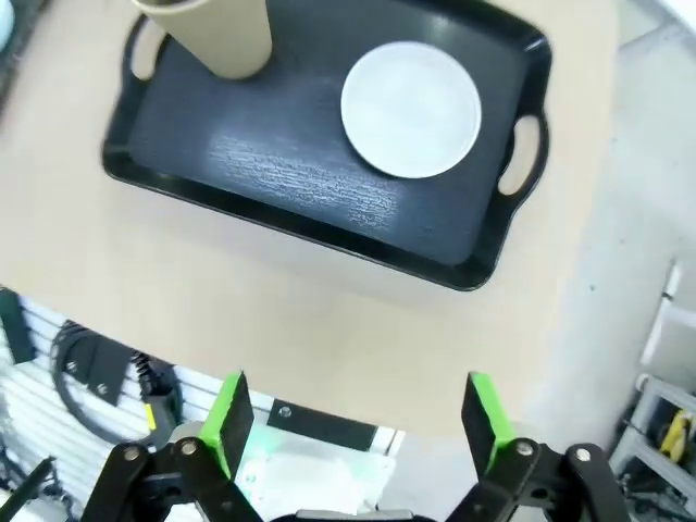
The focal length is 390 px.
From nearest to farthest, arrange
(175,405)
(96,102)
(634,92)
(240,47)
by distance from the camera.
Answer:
(240,47) → (96,102) → (175,405) → (634,92)

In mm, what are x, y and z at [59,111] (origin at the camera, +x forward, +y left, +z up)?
(320, 320, 172)

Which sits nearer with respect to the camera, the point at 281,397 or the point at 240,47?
the point at 240,47

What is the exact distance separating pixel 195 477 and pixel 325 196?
29.2cm

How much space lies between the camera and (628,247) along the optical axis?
1.341 meters

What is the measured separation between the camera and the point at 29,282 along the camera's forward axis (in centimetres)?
34.4

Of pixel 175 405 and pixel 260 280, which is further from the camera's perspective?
pixel 175 405

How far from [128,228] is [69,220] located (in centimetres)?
7.9

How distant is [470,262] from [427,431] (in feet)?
0.607

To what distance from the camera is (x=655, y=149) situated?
1292mm

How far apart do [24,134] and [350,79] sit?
1.232 feet

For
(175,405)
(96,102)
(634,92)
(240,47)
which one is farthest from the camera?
(634,92)

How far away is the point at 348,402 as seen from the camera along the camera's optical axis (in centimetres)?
38.4

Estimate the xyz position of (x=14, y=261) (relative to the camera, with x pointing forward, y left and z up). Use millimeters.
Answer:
(339, 394, 10)

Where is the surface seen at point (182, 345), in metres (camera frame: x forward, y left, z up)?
(0.365, 0.171, -0.075)

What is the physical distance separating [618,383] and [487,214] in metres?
1.586

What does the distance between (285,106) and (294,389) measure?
0.894 ft

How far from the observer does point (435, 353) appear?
38.3 centimetres

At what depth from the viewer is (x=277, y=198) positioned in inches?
13.73

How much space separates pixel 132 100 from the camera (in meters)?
0.315

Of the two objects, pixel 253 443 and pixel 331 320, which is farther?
pixel 253 443

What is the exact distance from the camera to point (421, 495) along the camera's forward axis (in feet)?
4.703

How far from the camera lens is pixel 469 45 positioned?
33.9 cm
